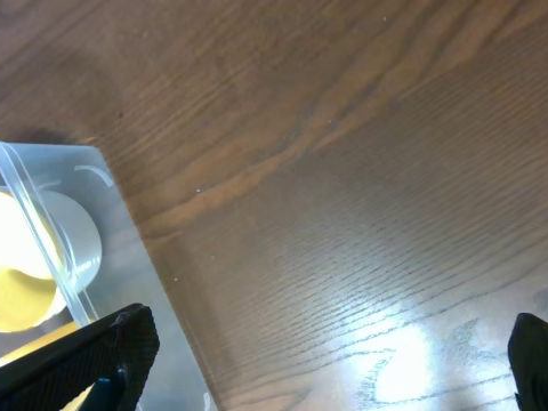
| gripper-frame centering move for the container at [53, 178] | left 8 inches, then down 1 inch |
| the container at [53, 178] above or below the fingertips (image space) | above |
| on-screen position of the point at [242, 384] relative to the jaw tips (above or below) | below |
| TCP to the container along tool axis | 7 inches |
